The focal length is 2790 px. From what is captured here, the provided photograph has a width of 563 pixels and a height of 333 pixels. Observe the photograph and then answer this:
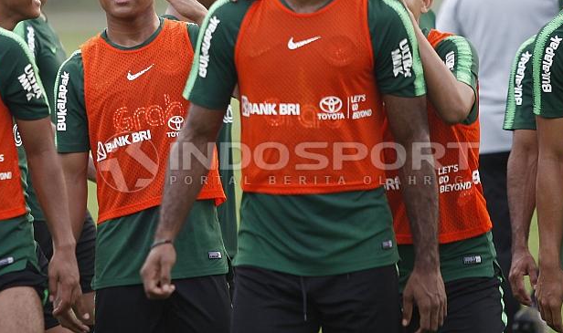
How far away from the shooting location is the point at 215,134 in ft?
32.3

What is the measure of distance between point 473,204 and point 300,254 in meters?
1.46

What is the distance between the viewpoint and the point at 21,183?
34.5 ft

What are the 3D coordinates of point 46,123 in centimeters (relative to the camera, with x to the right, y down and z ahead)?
(-87, -16, 1031)

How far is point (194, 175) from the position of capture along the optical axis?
32.1 ft

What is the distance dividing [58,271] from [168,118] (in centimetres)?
86

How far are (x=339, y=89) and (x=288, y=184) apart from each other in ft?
1.22

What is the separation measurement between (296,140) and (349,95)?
24 cm

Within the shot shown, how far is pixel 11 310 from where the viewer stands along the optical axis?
9.97 m

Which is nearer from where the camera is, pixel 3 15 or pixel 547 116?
pixel 547 116

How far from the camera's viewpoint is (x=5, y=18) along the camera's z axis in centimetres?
1238

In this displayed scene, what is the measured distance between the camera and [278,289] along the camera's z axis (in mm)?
9501

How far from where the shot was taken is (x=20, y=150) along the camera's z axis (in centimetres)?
1234

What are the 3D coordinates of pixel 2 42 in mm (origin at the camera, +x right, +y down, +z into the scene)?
(-1032, -459, 10307)

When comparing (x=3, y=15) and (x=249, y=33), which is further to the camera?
(x=3, y=15)

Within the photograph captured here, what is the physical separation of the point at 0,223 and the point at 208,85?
3.52 feet

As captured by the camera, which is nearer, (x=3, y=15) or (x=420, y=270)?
(x=420, y=270)

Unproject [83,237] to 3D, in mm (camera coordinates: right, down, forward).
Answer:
(-898, 323, 12651)

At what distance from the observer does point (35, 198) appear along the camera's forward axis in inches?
491

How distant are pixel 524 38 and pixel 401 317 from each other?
7.25 metres

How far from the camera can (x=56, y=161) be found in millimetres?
10408
